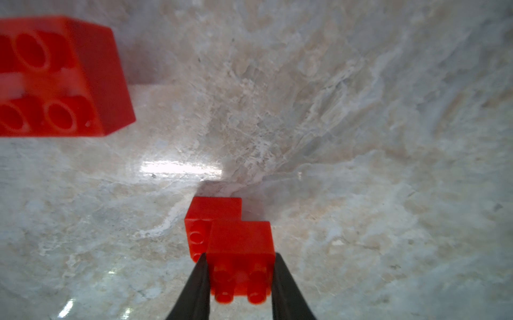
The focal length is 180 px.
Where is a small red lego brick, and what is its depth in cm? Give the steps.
Position in the image: (241, 255)
Opposite edges: (207, 261), (274, 262)
Apparent span = √((274 - 207)² + (262 - 261)²) = 67 px
Actual span ≈ 3.1 cm
Depth = focal length × actual span / apparent span = 180 × 3.1 / 67 = 8.3 cm
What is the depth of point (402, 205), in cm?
11.3
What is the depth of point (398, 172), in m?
0.10
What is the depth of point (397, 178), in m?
0.10
